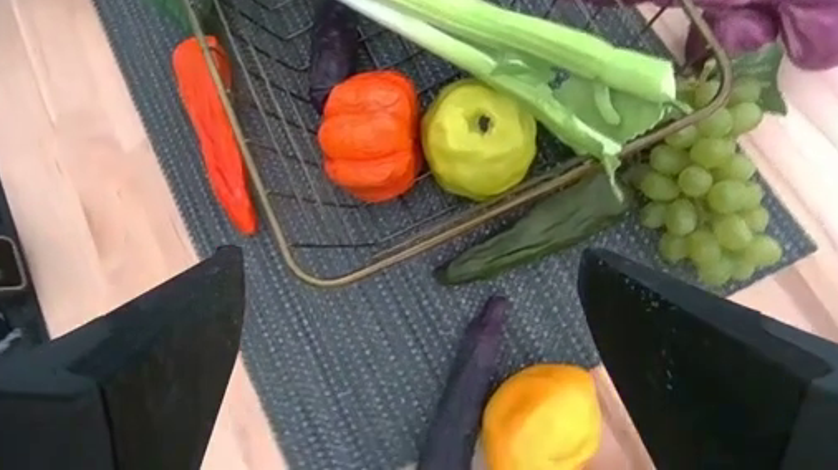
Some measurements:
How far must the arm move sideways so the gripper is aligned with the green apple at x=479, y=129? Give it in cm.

right: 5.3 cm

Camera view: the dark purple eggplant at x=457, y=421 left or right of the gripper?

right

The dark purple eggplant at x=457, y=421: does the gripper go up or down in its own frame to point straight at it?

down

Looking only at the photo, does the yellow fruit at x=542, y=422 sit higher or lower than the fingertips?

lower

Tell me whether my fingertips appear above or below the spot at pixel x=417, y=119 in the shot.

below

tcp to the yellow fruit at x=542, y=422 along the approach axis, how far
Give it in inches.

approx. 5.0 in

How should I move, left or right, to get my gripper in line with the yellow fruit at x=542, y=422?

right

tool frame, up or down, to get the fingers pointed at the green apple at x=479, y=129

down

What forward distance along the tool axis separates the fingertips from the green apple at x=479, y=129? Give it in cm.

approx. 20.0 cm

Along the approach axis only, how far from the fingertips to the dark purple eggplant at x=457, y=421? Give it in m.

approx. 0.148 m

